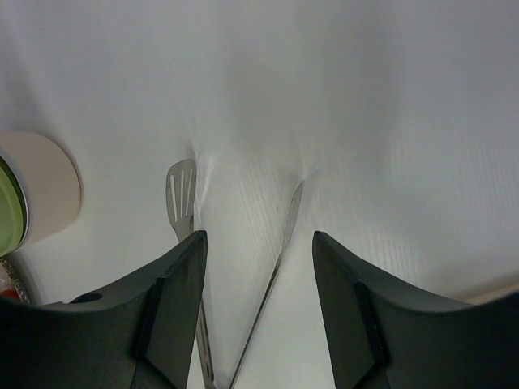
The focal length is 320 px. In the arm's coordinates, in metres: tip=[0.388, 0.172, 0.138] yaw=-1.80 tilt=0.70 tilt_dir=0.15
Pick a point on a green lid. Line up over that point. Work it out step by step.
Green lid: pixel (11, 211)
Going straight down, the gripper lands at: (306, 188)
Offset right in the image ~ -0.237 m
Offset up in the image ~ -0.016 m
Image right, in the arm's axes = (cos(yaw), sin(yaw)) = (cos(-1.80), sin(-1.80)) = (-0.227, -0.974)
Image up, in the arm's axes = (-sin(yaw), cos(yaw)) = (0.974, -0.227)
Move = offset right * image right + offset up * image up = -0.237 * (-0.227, -0.974) + (-0.016) * (0.974, -0.227) = (0.038, 0.234) m
Goal = tip + move = (0.388, 0.172) + (0.038, 0.234) = (0.426, 0.406) m
Length of the move = sqrt(0.038**2 + 0.234**2) = 0.237 m
Lined up already (within 0.02 m)? 0.237 >= 0.02, so no
